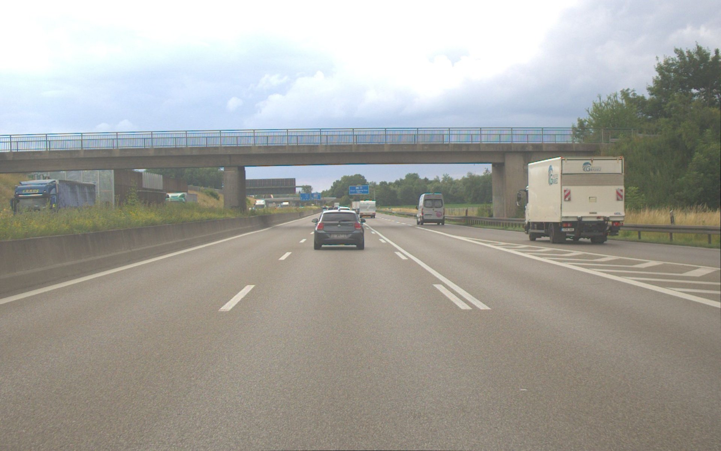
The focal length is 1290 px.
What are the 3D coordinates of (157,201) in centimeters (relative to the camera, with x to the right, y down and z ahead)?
(-759, -73, 4869)

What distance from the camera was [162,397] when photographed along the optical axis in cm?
1031

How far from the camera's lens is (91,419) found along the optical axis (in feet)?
30.6

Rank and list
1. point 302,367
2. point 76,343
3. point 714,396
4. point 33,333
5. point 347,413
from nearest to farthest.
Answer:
point 347,413 → point 714,396 → point 302,367 → point 76,343 → point 33,333

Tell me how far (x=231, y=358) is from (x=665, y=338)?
205 inches

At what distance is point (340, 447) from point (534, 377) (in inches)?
146

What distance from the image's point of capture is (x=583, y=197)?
49.7m

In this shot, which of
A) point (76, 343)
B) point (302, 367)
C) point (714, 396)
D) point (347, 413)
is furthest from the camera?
point (76, 343)

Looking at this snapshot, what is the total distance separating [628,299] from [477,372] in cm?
960

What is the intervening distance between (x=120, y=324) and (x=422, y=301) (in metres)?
5.47

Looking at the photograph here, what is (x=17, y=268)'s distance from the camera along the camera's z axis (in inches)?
913

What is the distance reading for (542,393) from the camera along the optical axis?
411 inches

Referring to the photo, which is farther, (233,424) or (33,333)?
(33,333)

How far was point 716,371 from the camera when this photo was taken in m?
11.9

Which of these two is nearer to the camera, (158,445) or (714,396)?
(158,445)

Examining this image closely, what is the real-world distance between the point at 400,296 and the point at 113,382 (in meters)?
10.9

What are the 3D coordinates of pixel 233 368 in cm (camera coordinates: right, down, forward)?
(-117, 138, 1214)

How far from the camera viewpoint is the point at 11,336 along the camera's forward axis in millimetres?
15115

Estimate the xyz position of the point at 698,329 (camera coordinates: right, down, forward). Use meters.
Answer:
(4.24, 1.34, 16.04)

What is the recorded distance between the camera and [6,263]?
22.5 meters

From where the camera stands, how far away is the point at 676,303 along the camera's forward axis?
65.3 feet

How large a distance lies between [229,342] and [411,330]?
8.01 ft
